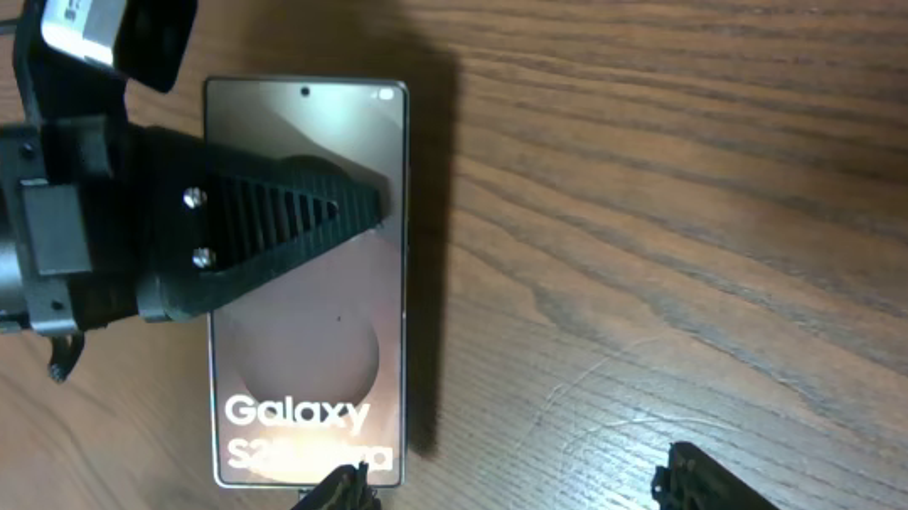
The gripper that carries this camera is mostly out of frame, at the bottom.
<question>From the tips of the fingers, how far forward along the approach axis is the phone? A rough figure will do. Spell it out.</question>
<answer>twelve centimetres</answer>
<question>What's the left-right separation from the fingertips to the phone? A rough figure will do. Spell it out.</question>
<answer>left seven centimetres</answer>
